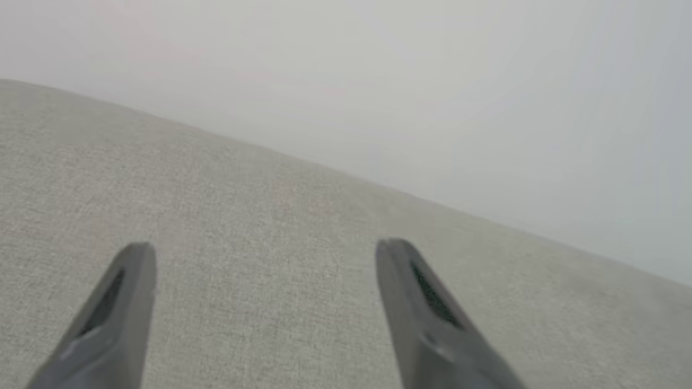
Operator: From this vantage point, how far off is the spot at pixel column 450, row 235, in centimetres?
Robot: 45.6 cm
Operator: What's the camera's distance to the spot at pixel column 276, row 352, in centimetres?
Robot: 27.9 cm
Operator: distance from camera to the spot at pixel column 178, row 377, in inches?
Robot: 9.7 in
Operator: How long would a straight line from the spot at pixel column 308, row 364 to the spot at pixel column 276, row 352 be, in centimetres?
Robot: 1.7 cm
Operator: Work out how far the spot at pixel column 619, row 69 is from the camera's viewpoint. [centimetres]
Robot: 66.0 cm
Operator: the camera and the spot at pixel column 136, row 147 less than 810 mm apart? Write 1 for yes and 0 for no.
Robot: 1
